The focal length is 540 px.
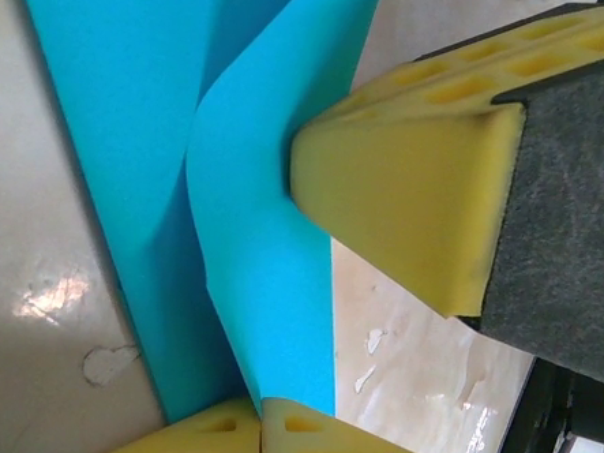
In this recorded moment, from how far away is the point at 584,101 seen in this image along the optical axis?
2.85 inches

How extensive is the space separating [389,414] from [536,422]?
178 millimetres

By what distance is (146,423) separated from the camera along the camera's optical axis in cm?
8.0

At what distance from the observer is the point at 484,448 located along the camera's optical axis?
24.7 centimetres

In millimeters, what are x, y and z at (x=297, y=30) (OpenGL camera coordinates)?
(-1, 32, -88)

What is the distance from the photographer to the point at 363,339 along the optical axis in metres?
0.136

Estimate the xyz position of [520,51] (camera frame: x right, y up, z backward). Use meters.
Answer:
(0.037, 0.030, -0.095)

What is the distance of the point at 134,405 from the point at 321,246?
0.048m

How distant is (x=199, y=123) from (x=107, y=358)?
0.117 ft

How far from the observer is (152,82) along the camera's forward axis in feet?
0.229

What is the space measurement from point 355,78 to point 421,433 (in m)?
0.120

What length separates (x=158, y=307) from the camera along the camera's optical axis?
7.6 centimetres

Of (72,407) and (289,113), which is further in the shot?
(289,113)

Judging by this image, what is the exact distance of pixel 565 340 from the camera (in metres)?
0.086

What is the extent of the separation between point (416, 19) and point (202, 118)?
8.5 centimetres

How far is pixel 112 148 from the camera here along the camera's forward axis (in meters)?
0.067

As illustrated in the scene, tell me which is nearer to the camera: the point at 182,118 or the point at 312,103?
the point at 182,118

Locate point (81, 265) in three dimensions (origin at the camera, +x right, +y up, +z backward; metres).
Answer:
(-0.029, -0.005, -0.067)

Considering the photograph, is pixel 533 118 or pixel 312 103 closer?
pixel 533 118

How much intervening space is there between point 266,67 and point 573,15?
0.063 meters

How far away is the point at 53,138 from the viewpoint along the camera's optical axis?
62 millimetres
